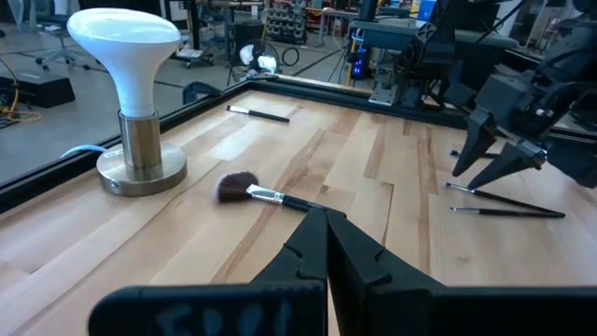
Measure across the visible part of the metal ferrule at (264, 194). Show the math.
Real span ≈ 4.3 cm
Edge pixels: (246, 189), (282, 200)
Span in pixels = √((282 − 246)² + (200 − 189)²) = 38 px
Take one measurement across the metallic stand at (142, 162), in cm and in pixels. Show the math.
Real span ≈ 8.3 cm
Edge pixels: (142, 119), (142, 195)
Span in pixels = 195 − 119 = 76 px
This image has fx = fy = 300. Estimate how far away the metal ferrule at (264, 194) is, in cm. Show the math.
Depth = focal length × real span ÷ span in pixels = 300 × 4.3 ÷ 38 = 33.9 cm
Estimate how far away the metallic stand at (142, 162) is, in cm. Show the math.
Depth = focal length × real span ÷ span in pixels = 300 × 8.3 ÷ 76 = 32.8 cm
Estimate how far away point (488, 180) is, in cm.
36.5
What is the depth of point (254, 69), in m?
3.156
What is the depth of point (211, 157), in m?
0.419
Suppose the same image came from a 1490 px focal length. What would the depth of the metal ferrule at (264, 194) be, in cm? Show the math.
Depth = focal length × real span ÷ span in pixels = 1490 × 4.3 ÷ 38 = 168.6 cm
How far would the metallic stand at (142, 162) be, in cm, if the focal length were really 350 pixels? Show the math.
Depth = focal length × real span ÷ span in pixels = 350 × 8.3 ÷ 76 = 38.2 cm
